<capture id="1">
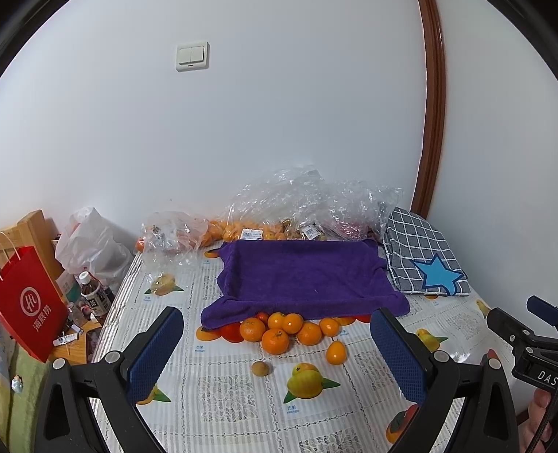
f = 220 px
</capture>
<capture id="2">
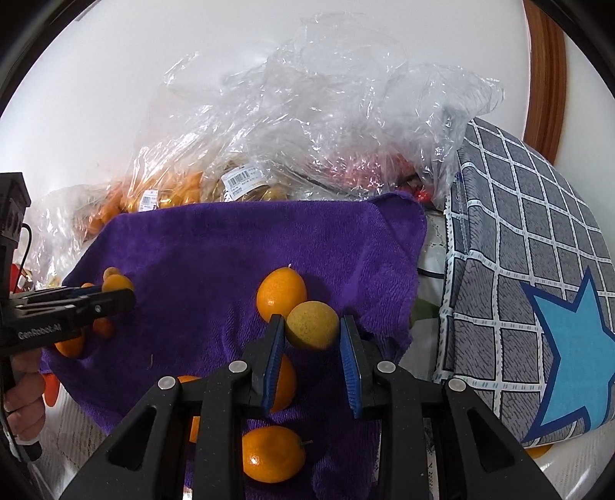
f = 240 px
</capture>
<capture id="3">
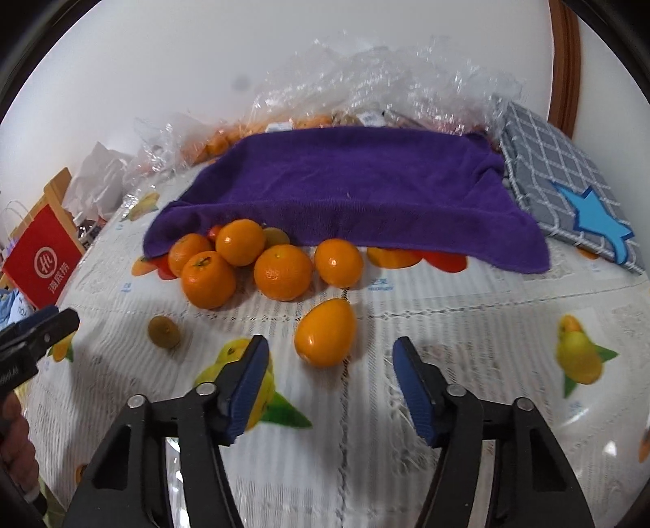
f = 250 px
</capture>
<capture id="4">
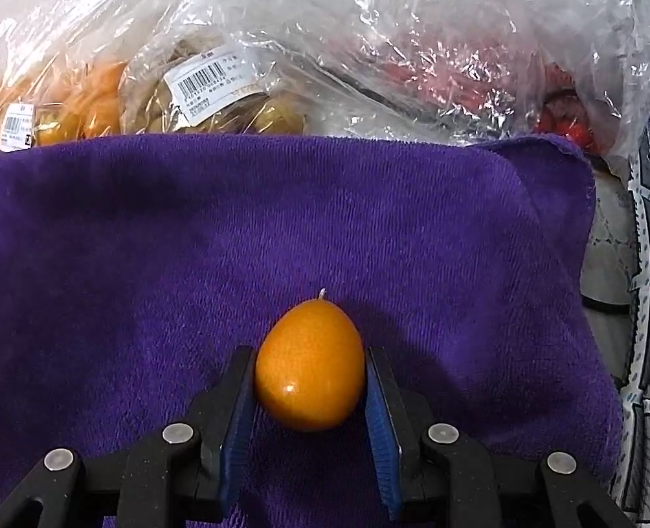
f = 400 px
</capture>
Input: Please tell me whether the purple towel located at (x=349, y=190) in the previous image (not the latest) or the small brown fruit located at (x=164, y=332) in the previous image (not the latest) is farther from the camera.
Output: The purple towel.
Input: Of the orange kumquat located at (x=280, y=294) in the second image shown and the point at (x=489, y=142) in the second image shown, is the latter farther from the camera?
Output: Yes.
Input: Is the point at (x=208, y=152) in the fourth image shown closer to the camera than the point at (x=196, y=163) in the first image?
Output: Yes.
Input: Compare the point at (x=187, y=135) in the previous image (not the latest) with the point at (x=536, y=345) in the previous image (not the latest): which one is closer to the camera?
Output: The point at (x=536, y=345) in the previous image (not the latest).
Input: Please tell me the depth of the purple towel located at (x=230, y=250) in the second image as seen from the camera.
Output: 8.0 inches.
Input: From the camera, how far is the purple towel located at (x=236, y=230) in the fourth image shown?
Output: 6.2 inches.
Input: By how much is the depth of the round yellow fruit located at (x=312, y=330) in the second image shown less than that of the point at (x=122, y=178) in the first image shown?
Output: 17.3 inches.
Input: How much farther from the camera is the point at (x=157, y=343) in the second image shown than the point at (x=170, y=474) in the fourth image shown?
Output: 3.3 inches.
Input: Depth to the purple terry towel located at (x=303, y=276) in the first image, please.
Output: 18.6 inches.
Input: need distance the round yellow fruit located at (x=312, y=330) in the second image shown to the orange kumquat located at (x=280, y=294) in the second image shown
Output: 1.4 inches.
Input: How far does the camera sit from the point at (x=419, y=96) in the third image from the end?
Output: 5.3 inches.
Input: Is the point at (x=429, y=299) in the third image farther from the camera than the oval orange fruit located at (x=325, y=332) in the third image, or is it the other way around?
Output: The point at (x=429, y=299) in the third image.
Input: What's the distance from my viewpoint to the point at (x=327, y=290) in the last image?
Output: 5.6 inches.
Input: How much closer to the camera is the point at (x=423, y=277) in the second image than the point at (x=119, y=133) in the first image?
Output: 12.5 inches.
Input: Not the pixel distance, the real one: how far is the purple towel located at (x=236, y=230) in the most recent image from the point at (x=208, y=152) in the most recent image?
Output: 1.3 inches.
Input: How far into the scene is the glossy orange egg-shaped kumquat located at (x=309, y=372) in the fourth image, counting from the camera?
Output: 4.0 inches.
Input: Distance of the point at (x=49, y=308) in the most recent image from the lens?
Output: 5.7 inches.
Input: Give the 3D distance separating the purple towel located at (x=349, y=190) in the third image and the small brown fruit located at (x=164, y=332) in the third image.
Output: 8.3 inches.
